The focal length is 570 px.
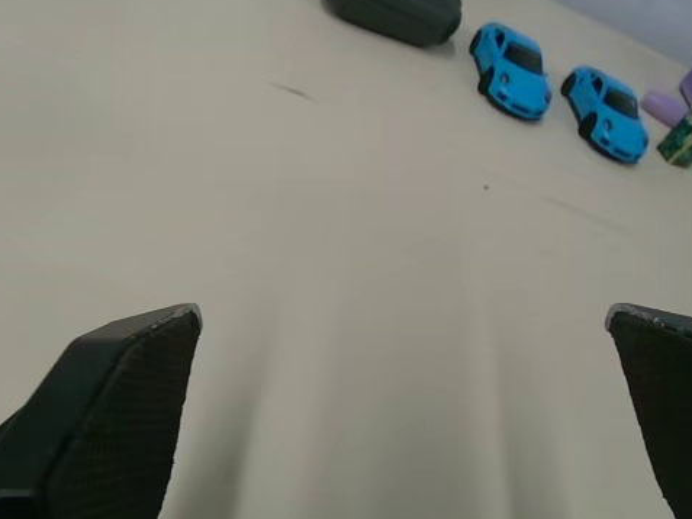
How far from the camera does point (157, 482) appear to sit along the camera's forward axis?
0.259ft

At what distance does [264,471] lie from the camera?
140 millimetres

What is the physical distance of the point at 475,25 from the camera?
43.5 centimetres

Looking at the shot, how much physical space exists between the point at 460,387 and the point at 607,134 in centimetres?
26.4

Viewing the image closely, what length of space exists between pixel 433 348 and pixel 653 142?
0.34 m

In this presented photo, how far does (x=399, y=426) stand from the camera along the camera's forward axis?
0.17 m

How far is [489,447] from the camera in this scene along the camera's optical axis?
17.3cm

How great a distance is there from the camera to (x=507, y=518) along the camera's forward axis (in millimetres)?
159

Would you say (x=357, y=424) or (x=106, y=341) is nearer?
(x=106, y=341)

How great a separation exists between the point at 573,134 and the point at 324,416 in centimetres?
29.6

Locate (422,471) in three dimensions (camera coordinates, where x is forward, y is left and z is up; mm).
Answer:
(158, -22, -60)

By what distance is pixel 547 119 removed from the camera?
0.37m

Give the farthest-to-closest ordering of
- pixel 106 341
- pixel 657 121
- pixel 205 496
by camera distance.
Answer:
pixel 657 121, pixel 205 496, pixel 106 341

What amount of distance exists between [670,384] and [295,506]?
9.3 cm

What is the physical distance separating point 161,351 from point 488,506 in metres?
0.12

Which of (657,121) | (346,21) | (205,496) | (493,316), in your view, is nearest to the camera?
(205,496)

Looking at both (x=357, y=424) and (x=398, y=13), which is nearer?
(x=357, y=424)

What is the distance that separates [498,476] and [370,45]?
10.06 inches

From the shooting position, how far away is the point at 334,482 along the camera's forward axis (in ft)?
0.48

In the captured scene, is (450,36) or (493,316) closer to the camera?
(493,316)

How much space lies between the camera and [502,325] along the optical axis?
212mm

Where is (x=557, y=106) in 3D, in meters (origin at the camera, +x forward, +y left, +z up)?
(0.397, -0.148, 0.106)

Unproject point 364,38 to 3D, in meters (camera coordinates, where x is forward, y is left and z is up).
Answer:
(0.340, -0.011, 0.130)
